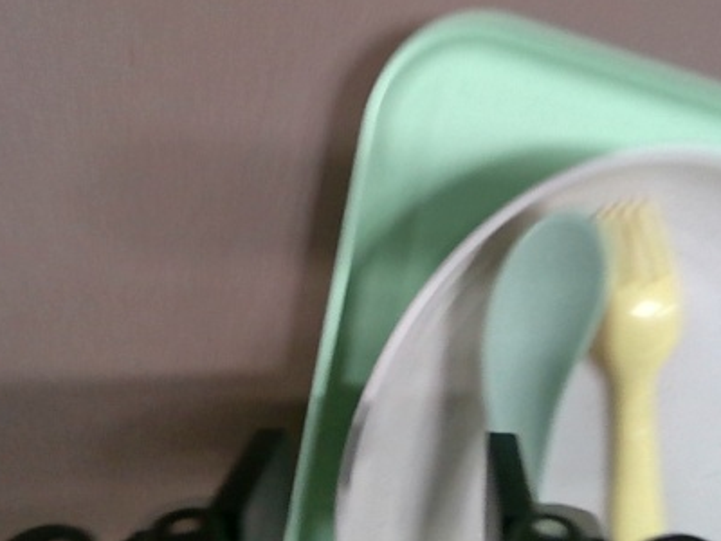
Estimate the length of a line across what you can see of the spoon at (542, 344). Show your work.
Physical size: about 2.5 cm
Edge pixels: (486, 323), (579, 358)
Size in the image = sqrt((579 - 486)^2 + (358 - 323)^2) = 99 px
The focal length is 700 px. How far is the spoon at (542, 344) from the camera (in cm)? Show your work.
Depth = focal length * physical size / size in the image = 700 * 2.5 / 99 = 17.7 cm
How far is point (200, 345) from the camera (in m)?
0.181
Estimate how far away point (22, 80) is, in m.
0.160
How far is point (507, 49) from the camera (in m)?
0.203
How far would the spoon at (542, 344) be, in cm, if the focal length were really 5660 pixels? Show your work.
Depth = focal length * physical size / size in the image = 5660 * 2.5 / 99 = 142.9 cm
